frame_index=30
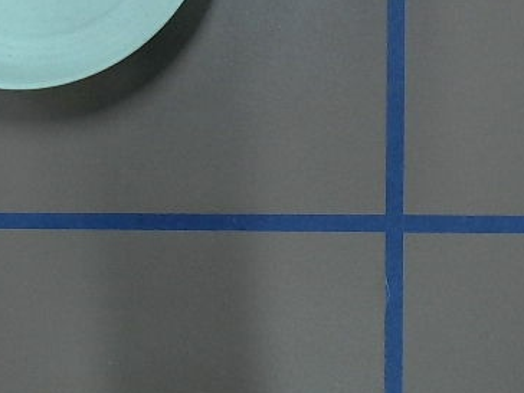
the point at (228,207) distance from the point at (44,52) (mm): 146
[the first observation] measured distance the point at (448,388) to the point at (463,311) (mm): 45
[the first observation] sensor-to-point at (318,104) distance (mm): 395
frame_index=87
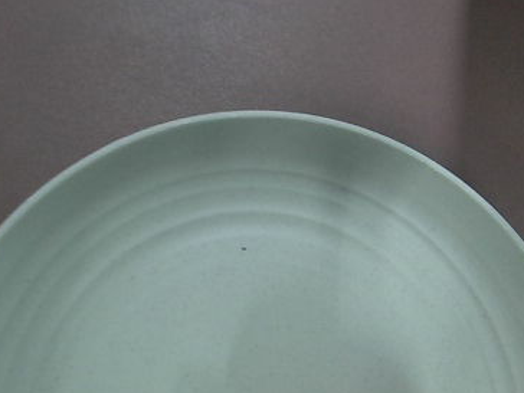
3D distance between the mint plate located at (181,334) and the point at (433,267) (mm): 97
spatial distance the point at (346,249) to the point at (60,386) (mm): 114
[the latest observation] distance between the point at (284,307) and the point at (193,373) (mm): 41
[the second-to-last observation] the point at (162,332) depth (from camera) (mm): 396
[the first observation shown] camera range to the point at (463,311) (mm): 389
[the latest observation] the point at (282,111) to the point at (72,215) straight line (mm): 81
